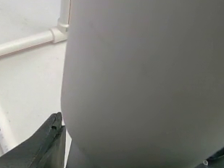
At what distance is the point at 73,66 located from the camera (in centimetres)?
7.2

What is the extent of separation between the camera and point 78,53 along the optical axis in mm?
68

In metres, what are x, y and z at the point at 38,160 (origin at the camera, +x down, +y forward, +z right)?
(0.020, 0.076, -0.020)

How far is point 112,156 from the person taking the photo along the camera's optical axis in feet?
0.25

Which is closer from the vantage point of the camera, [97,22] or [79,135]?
[97,22]

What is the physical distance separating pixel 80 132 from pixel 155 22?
0.141 ft

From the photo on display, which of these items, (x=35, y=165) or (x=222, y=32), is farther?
(x=35, y=165)

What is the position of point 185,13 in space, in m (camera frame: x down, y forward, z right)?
(-0.011, 0.046, 0.012)

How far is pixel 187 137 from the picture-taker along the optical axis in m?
0.07

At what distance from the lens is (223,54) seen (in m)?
0.05

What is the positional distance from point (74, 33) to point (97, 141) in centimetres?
2.9

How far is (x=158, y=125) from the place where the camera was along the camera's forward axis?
64 mm

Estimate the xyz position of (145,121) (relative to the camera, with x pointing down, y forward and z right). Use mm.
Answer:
(8, 64, 7)

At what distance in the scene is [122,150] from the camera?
0.07 meters

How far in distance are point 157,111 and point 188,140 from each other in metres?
0.01

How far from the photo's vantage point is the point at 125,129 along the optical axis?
0.07 meters

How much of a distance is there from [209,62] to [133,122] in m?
0.02

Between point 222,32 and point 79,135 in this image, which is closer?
point 222,32

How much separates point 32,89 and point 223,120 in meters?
0.42

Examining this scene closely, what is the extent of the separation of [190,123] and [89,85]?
2.5 centimetres

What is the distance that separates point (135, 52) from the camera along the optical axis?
54 mm
